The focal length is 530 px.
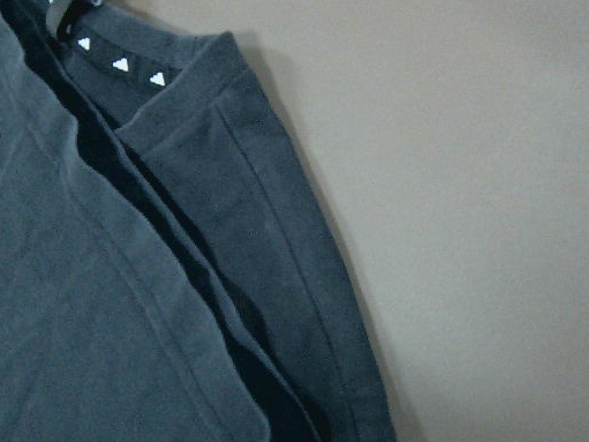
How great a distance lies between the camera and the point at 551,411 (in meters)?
0.14

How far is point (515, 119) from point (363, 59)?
0.174ft

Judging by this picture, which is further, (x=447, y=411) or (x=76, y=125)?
(x=76, y=125)

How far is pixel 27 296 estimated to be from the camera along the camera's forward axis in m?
0.20

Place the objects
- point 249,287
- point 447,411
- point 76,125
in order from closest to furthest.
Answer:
1. point 447,411
2. point 249,287
3. point 76,125

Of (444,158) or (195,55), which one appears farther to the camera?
(195,55)

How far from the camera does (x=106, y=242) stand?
19.0cm

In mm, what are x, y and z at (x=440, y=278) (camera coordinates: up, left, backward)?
(-17, -42, -154)

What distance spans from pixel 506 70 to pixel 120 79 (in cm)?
14.2

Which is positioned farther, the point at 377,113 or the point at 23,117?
the point at 23,117

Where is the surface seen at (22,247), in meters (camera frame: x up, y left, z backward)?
(-0.010, 0.107, -0.207)

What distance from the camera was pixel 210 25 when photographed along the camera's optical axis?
21.0 cm

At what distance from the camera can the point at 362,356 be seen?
0.15 m

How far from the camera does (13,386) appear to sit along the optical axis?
0.633ft

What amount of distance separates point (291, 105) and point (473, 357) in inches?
3.98

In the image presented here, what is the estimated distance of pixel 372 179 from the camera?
16.9 centimetres

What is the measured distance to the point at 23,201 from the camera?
0.21 metres

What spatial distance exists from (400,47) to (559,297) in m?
0.09

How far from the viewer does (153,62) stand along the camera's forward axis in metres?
0.20

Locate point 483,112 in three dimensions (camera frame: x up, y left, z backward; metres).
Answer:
(0.032, -0.056, -0.160)

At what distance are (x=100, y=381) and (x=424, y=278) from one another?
0.372 feet

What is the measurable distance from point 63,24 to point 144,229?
10.4 cm

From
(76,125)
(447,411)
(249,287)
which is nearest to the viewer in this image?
(447,411)
